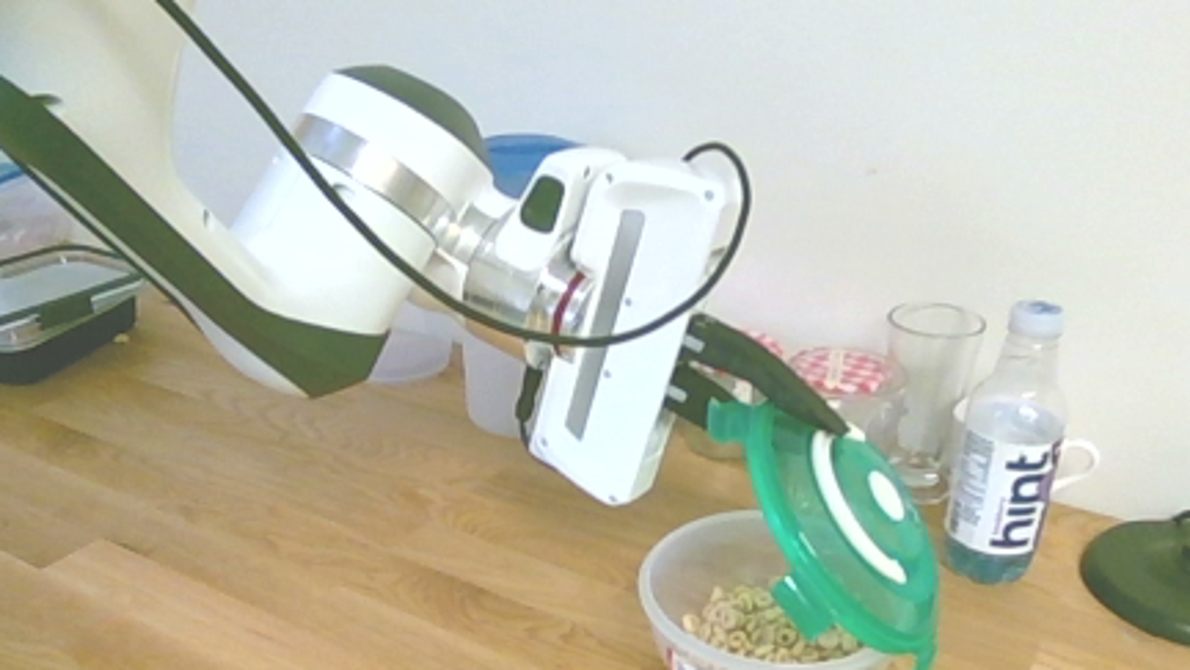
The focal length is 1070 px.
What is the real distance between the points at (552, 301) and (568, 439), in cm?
8.6
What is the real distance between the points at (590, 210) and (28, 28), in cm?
28.2
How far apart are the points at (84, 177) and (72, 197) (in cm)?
1.5
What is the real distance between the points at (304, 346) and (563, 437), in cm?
17.0
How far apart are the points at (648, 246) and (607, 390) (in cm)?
8.8
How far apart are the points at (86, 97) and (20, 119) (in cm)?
2.5
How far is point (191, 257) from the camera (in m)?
0.465
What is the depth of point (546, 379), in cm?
63.6
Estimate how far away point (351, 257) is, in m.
0.540
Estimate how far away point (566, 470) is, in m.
0.651
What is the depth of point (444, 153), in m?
0.553
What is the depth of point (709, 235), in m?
0.561
